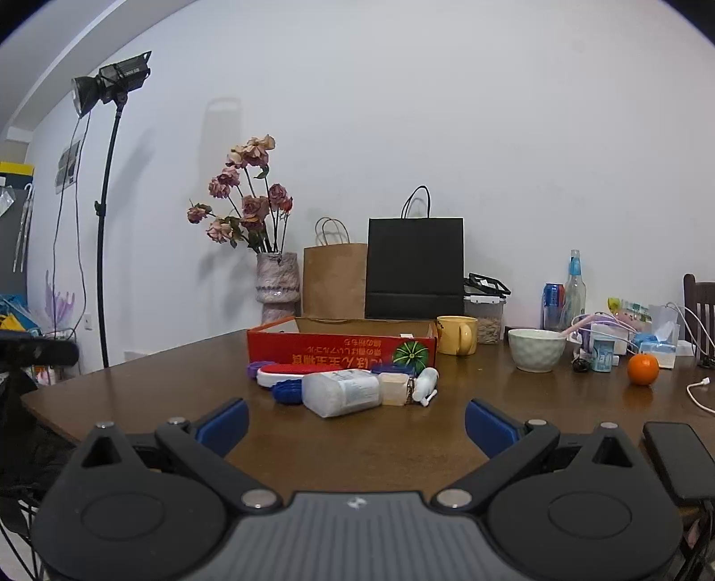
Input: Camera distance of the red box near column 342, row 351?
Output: 21.4 inches.
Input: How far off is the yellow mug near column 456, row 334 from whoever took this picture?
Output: I'd estimate 27.5 inches.
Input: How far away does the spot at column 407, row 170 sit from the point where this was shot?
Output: About 36.1 inches.
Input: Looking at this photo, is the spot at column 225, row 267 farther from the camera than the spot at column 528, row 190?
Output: Yes
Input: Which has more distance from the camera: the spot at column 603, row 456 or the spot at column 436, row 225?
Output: The spot at column 436, row 225, by depth.
